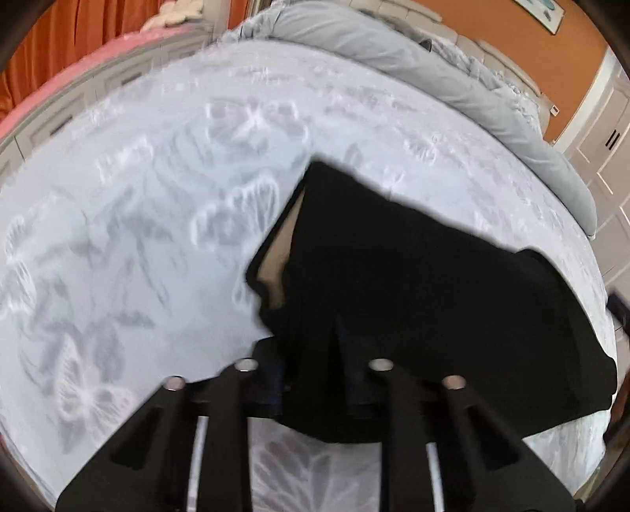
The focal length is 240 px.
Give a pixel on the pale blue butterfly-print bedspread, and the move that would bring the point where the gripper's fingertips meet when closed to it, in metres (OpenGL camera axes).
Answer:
(138, 217), offset (-0.132, 0.064, -0.016)

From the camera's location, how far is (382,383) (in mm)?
71

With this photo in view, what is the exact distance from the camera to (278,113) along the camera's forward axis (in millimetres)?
263

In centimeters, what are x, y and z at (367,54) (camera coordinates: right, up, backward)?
(17.5, 65.0, -56.8)

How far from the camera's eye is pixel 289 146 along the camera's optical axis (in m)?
0.23

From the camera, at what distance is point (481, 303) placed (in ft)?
0.53

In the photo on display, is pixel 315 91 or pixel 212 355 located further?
pixel 315 91

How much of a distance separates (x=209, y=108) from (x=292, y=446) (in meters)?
0.34

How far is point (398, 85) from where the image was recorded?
52.4cm

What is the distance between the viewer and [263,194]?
0.18 metres

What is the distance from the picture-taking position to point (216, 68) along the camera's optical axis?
0.34 metres

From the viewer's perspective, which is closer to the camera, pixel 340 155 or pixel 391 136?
pixel 340 155

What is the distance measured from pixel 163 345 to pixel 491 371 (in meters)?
0.22

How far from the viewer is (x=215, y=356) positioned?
0.387ft

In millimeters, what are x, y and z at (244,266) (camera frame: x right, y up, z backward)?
(-44, -7, -150)

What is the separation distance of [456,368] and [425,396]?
0.10 m

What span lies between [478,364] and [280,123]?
30.5cm

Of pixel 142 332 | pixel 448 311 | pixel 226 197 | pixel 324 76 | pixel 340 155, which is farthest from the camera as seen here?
pixel 324 76
